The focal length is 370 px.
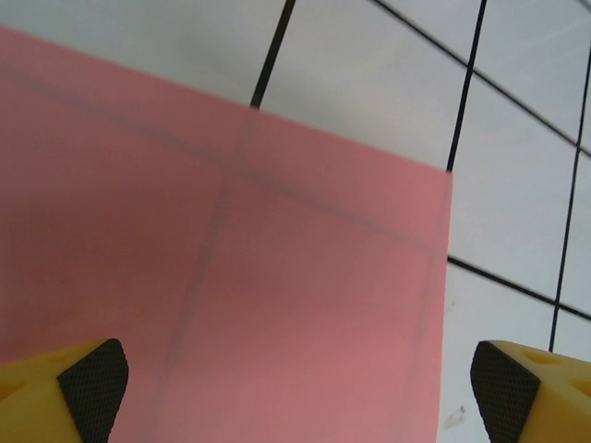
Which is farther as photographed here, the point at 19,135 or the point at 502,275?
the point at 502,275

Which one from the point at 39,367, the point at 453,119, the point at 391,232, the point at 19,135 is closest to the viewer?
the point at 39,367

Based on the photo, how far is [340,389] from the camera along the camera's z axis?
0.144m

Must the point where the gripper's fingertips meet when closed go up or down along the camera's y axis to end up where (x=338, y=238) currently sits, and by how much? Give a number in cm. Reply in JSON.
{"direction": "up", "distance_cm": 2.8}

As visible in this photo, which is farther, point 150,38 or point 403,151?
point 403,151

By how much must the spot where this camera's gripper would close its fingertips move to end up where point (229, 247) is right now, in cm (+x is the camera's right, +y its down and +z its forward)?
(-2.4, -2.6, 3.6)

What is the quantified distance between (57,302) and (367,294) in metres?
0.111

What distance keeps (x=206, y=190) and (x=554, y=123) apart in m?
0.213

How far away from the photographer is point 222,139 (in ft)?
0.429

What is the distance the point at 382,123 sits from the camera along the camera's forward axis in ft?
0.532

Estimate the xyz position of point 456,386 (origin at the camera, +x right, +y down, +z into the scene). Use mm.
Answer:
(76, 76, 170)

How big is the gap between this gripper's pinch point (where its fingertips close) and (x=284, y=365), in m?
0.045

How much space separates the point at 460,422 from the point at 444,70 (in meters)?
0.170

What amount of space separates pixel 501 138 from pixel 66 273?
0.209 metres

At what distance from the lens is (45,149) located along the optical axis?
10.8 cm

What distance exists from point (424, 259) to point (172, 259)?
0.361 feet

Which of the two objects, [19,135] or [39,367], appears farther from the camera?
[19,135]

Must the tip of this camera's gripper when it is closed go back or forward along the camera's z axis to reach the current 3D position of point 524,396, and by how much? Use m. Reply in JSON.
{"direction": "back", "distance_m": 0.020}

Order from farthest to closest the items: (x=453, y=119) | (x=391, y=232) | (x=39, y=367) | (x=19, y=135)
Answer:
1. (x=453, y=119)
2. (x=391, y=232)
3. (x=19, y=135)
4. (x=39, y=367)

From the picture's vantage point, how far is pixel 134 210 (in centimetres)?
11.7

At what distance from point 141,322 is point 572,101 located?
10.65 inches

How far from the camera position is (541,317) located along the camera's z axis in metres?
0.200

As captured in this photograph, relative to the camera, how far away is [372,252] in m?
0.155

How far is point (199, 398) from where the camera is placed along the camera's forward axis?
12.1cm

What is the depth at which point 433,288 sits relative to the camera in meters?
0.168

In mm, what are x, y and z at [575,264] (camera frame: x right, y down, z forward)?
(169, 24, 217)

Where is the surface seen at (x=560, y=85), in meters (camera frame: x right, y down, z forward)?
(0.163, -0.085, 0.222)
